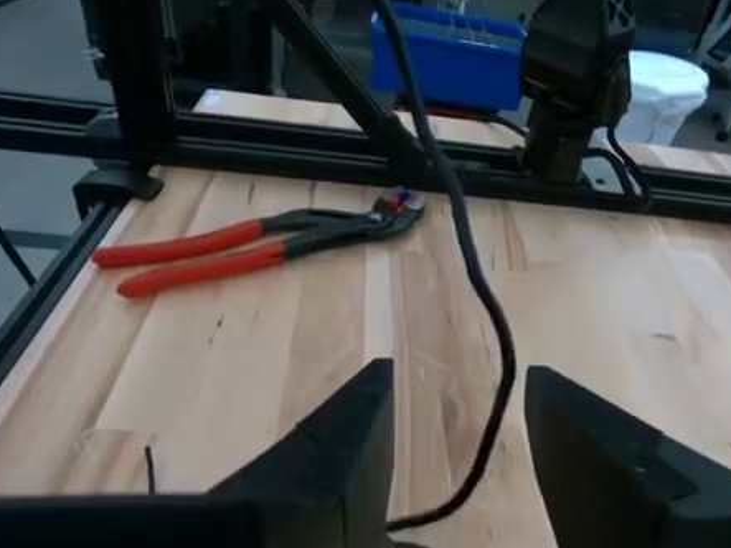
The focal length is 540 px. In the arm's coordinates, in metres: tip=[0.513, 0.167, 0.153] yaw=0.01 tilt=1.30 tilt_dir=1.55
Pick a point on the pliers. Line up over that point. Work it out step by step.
Pliers: pixel (329, 230)
Going straight down, the gripper lands: below the image
Offset right in the image ≈ -0.061 m
Offset up in the image ≈ 0.271 m
Image right, in the arm's axes = (cos(yaw), sin(yaw)) = (cos(0.01), sin(0.01)) = (1.000, 0.010)
Image up, in the arm's axes = (-sin(yaw), cos(yaw)) = (-0.010, 1.000)
Move = offset right × image right + offset up × image up = -0.061 × (1.000, 0.010) + 0.271 × (-0.010, 1.000) = (-0.064, 0.270) m
Goal = tip + move = (0.513, 0.167) + (-0.064, 0.270) = (0.449, 0.437) m
Length of the move = √((-0.064)² + 0.270²) = 0.277 m
Lined up before moving (within 0.02 m)? 0.277 ≥ 0.02, so no
